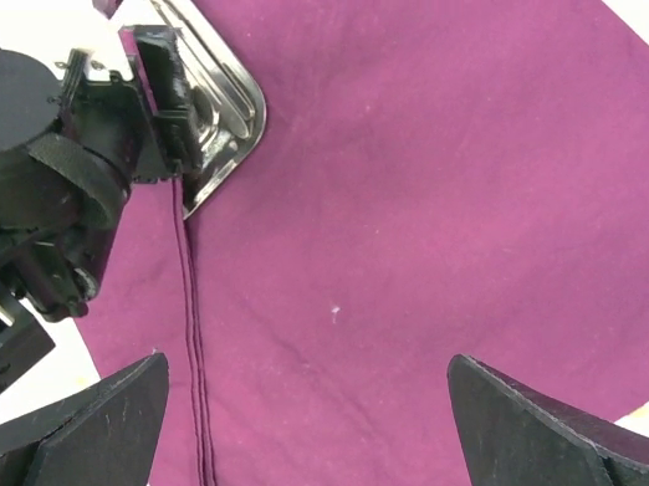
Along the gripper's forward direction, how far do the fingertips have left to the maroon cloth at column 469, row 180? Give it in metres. 0.197
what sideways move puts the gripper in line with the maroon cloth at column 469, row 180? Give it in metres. right: 0.108
